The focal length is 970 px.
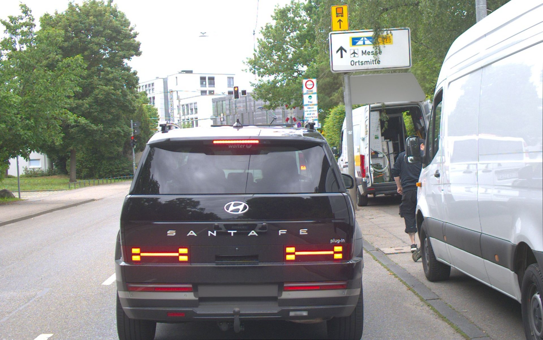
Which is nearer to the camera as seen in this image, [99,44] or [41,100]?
[41,100]

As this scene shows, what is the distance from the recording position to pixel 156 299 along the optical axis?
21.8ft

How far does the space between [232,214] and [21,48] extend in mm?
28801

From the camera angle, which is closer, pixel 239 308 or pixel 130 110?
pixel 239 308

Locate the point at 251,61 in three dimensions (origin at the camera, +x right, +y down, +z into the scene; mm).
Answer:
(-1173, -6817, 63517)

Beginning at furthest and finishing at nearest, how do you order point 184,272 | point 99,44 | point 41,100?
point 99,44 > point 41,100 > point 184,272

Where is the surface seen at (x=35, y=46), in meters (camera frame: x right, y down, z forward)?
(-8.74, -4.45, 36.20)

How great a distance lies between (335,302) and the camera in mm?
6683

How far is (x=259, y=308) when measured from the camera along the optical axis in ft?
22.1

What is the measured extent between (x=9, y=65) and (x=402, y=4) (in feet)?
58.2

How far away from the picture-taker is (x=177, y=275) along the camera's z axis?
21.8 ft

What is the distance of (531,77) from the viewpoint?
262 inches

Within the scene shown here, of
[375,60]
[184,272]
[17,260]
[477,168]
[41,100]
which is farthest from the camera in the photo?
[41,100]

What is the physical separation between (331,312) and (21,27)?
1252 inches

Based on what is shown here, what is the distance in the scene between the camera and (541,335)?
262 inches

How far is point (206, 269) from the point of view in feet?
21.8

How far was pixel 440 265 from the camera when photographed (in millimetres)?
10500

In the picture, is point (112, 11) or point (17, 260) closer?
point (17, 260)

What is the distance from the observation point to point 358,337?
7.50 metres

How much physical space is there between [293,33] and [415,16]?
36890 mm

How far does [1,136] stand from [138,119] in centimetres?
3846

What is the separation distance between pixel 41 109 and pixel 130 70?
24.2 metres

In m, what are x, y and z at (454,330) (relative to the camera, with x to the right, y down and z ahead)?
(1.57, 1.39, 8.27)
